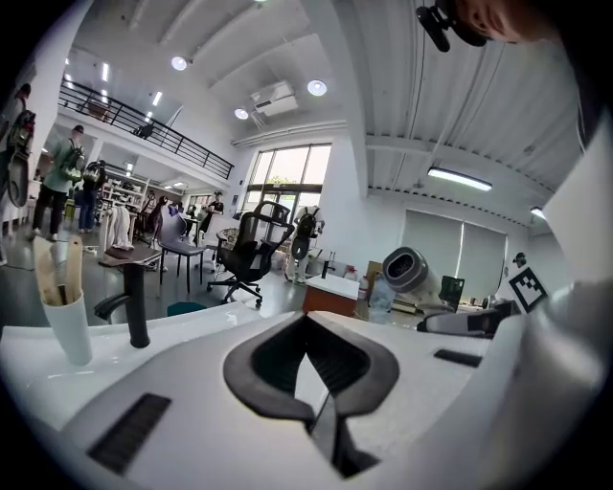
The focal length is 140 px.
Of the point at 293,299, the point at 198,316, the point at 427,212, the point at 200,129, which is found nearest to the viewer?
the point at 198,316

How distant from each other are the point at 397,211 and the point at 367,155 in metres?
2.04

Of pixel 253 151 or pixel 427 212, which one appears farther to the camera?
pixel 253 151

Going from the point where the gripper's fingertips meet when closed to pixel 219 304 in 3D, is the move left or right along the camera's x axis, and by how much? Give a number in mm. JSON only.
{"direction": "left", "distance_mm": 844}

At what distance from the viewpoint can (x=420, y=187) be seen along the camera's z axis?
2.19 meters

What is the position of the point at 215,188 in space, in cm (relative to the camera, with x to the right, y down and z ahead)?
(-405.7, -244.6, 566.1)

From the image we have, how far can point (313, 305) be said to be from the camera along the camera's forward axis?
1.09m

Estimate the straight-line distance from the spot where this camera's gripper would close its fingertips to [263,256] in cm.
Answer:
134.5

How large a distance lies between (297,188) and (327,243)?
2386mm

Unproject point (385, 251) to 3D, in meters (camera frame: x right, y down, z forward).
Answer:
(2.119, 0.240, 3.506)

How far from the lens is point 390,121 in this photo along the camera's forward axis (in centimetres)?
144.9

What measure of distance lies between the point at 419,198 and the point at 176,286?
204.38 inches

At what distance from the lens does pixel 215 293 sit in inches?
55.30

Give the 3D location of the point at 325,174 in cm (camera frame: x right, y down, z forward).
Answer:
(64.4, -217.3, 435.0)

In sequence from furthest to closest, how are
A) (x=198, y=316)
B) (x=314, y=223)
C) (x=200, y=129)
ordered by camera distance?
(x=200, y=129) → (x=314, y=223) → (x=198, y=316)

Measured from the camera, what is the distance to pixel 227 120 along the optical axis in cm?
463.4

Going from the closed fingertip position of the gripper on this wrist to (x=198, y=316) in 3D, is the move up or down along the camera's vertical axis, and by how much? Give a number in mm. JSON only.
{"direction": "down", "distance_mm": 166}

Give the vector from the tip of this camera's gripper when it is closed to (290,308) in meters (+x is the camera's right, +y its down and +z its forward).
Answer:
(-0.177, 0.729, 1.485)

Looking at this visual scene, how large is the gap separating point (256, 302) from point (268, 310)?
188 millimetres

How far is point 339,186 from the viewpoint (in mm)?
4135

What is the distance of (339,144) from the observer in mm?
4246

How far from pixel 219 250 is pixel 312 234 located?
6.141 feet

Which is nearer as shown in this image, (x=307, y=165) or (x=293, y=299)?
(x=293, y=299)

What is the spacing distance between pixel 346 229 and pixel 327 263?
2.81 m

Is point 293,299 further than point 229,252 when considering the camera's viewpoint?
Yes

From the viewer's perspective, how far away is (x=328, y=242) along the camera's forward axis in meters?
4.09

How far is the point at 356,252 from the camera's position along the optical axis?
3771 mm
